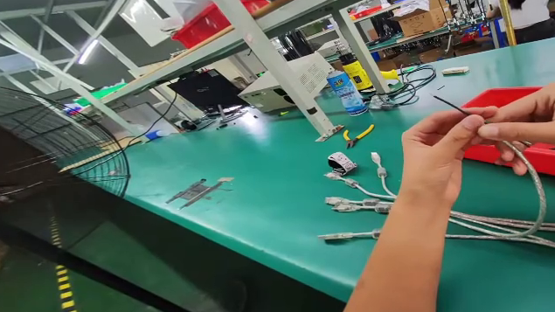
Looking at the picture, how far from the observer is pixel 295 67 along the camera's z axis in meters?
1.426

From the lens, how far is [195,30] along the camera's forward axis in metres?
0.940

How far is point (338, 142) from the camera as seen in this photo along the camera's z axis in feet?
2.458

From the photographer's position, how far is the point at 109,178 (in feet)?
6.509

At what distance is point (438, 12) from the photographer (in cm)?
250.2

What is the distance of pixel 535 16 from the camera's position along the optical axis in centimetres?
143.7

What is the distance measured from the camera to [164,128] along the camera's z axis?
2.892 m

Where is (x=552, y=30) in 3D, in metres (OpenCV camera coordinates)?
(2.217, -1.412, 1.542)

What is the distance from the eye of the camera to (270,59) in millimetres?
719

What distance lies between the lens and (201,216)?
28.94 inches

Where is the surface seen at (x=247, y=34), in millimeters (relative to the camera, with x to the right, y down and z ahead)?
(-67, -382, 691)
